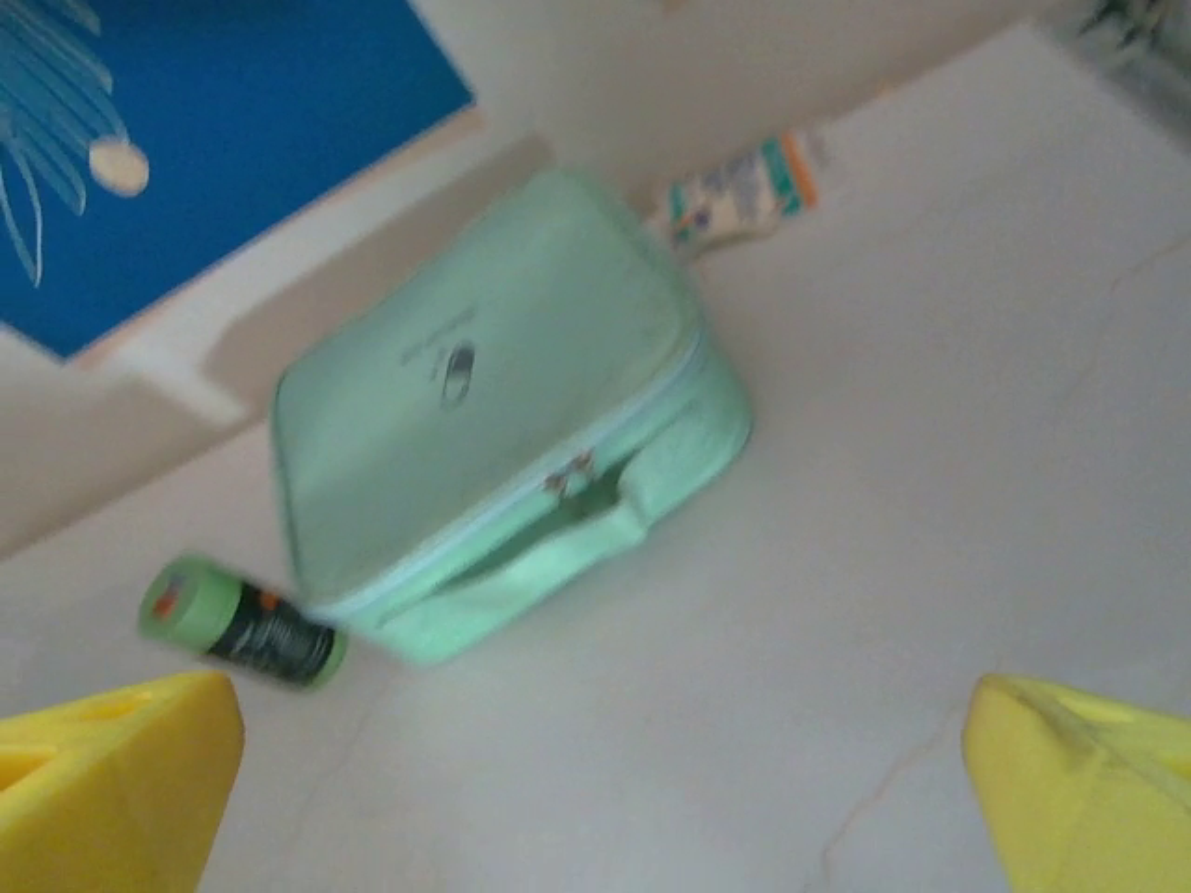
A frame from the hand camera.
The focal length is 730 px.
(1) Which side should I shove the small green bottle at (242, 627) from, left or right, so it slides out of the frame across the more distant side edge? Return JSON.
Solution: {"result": "left"}
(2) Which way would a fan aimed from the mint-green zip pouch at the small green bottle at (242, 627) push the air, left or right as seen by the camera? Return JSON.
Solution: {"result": "left"}
